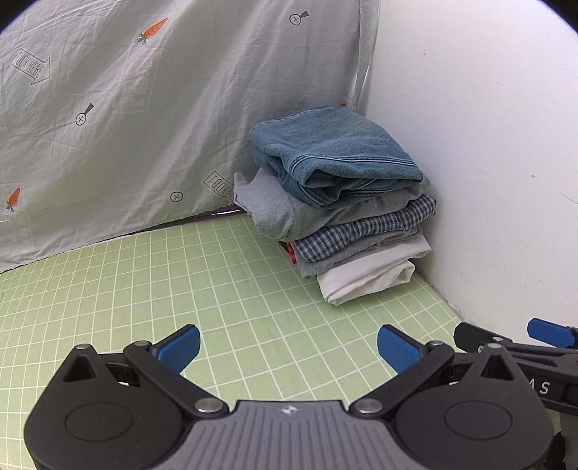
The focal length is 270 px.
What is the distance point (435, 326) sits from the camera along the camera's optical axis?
1.365 ft

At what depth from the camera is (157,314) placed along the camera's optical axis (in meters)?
0.397

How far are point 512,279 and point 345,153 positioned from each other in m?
0.333

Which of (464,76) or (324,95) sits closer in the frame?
(464,76)

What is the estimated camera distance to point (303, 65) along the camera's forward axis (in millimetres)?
454

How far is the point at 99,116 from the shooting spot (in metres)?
0.376

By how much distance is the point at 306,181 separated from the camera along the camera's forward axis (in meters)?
0.333

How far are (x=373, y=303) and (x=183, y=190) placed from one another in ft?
1.498

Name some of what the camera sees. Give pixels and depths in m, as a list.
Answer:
- white fabric (365, 278): 0.417 m
- green gridded mat (181, 282): 0.459 m
- blue checked shirt (365, 228): 0.394 m
- grey garment (275, 210): 0.353 m
- white wall (488, 145): 0.312 m
- hanging printed sheet (126, 127): 0.418 m

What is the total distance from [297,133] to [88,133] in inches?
16.74

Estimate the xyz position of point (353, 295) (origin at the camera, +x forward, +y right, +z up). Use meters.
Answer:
(0.428, 0.102, -0.053)

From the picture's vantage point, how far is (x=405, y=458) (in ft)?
0.131

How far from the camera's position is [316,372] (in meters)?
0.344

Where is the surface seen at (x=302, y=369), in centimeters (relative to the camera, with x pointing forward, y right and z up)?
(34.7, 1.6, -14.4)

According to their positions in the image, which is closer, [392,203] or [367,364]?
[367,364]

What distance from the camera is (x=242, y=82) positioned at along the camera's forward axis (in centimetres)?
43.8

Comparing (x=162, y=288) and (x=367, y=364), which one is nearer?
(x=367, y=364)

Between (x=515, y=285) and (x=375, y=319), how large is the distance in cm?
24.8
